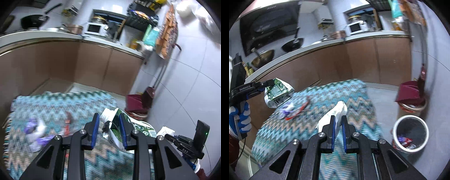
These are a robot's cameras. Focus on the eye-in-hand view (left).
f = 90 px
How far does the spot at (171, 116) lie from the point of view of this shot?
roughly 55.2 centimeters

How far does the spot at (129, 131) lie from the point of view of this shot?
roughly 7.6 centimeters

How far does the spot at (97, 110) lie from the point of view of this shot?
roughly 41.2 centimeters

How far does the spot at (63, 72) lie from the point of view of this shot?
roughly 83.6 centimeters

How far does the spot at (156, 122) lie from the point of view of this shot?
roughly 72.5 centimeters

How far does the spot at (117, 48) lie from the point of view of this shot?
roughly 99.3 centimeters

